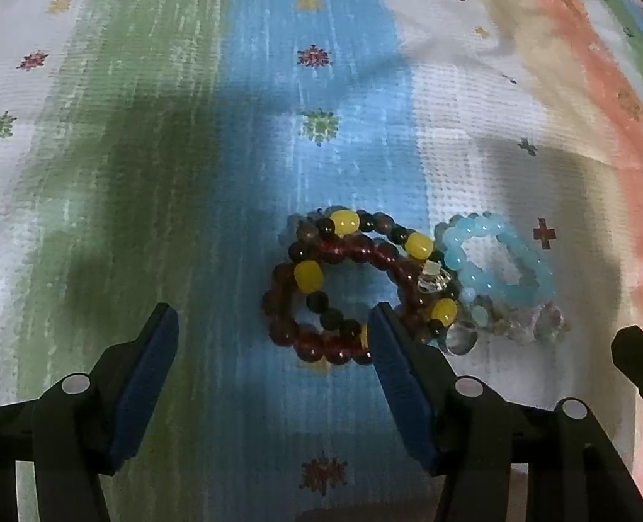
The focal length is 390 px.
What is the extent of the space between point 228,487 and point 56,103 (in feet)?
0.739

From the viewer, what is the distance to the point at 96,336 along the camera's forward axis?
0.150 meters

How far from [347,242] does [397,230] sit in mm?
28

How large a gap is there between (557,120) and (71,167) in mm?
325

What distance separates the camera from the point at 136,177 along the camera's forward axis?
173mm

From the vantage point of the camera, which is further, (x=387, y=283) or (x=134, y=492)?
(x=387, y=283)

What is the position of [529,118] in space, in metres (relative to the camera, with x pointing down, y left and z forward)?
(-0.095, -0.151, 0.233)

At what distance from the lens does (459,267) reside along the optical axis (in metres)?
0.192

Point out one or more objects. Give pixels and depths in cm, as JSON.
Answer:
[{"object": "striped cloth", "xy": [75, 84], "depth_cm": 17.9}]

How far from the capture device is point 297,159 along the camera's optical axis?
0.640ft

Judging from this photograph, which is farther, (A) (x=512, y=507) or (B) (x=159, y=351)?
(A) (x=512, y=507)

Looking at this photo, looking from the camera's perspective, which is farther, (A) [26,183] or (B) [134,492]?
(A) [26,183]

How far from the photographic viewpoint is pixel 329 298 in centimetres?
18.2

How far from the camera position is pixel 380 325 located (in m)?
0.114

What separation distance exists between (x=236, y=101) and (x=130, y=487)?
20.4 cm

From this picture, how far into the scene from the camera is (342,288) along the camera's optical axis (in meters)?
0.185

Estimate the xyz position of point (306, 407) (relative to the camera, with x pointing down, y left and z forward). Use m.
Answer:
(0.067, 0.005, 0.168)

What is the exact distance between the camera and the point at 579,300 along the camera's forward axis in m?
0.210
